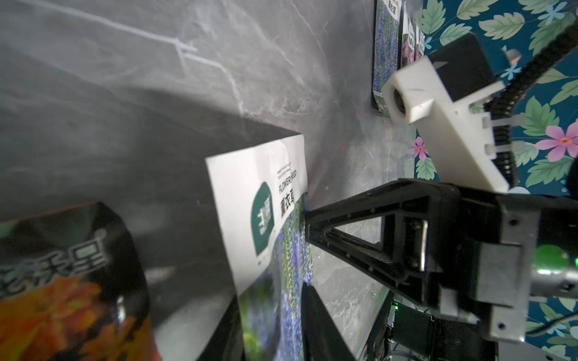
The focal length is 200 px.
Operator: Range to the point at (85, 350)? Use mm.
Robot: 67 millimeters
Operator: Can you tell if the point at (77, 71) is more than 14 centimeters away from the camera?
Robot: no
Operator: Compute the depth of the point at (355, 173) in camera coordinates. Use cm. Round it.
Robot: 24 centimeters
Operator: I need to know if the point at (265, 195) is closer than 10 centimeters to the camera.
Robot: yes
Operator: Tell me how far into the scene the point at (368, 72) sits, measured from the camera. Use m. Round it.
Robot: 0.25 meters
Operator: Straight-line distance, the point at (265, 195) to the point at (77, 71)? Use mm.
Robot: 72 millimeters
